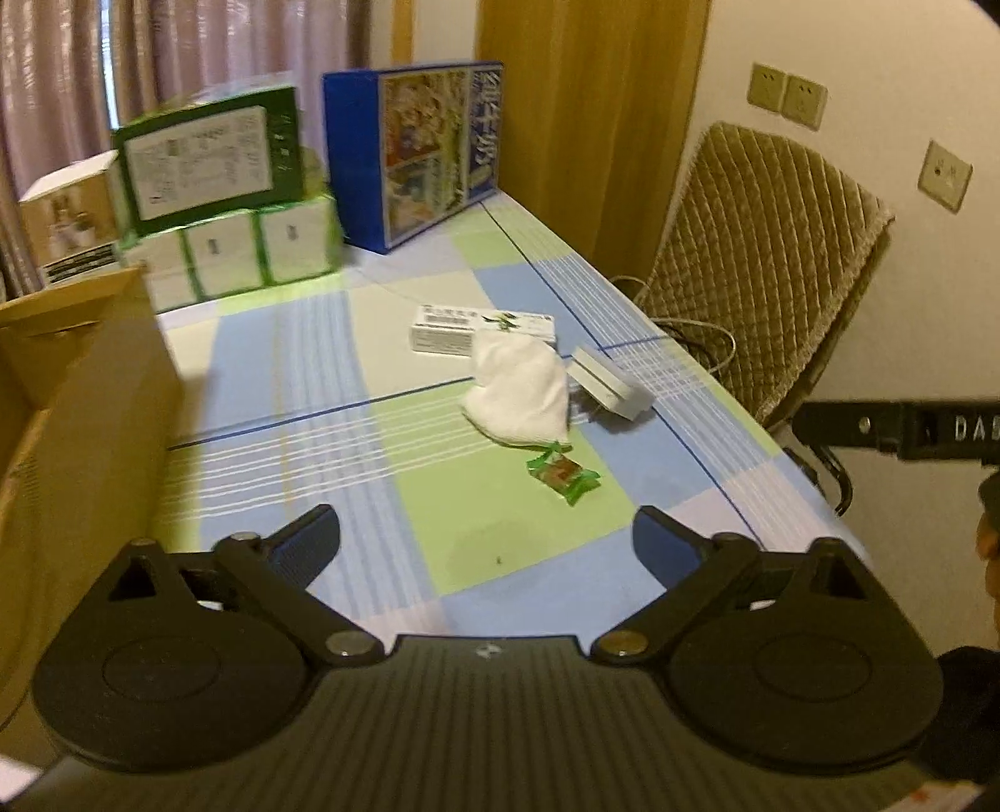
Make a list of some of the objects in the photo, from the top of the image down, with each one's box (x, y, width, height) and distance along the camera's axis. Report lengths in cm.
1. blue milk box: [322, 62, 180, 192]; 49.7 cm
2. wall power socket: [747, 63, 39, 49]; 62.6 cm
3. wall power socket: [781, 76, 47, 54]; 56.7 cm
4. green and white box: [114, 86, 190, 150]; 35.8 cm
5. beige quilted chair: [640, 122, 254, 304]; 69.9 cm
6. small white box: [259, 197, 74, 85]; 46.4 cm
7. small white box: [185, 210, 78, 87]; 44.1 cm
8. small white box: [124, 230, 74, 82]; 42.7 cm
9. small white box: [411, 305, 145, 51]; 40.4 cm
10. white cloth: [461, 330, 108, 115]; 34.3 cm
11. small white box: [567, 347, 87, 73]; 33.0 cm
12. green wrapped candy: [527, 443, 73, 63]; 31.6 cm

